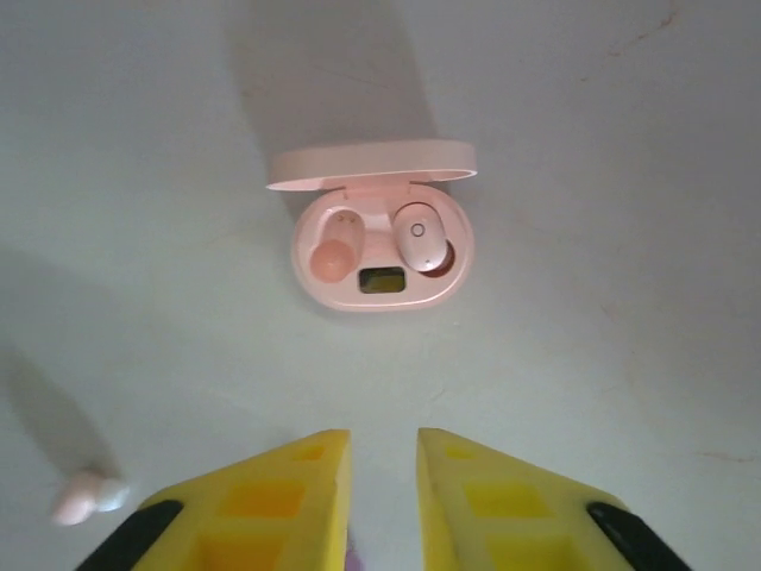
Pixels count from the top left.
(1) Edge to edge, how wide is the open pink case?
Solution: About 5.7 centimeters
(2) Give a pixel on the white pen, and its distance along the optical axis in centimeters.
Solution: White pen not found
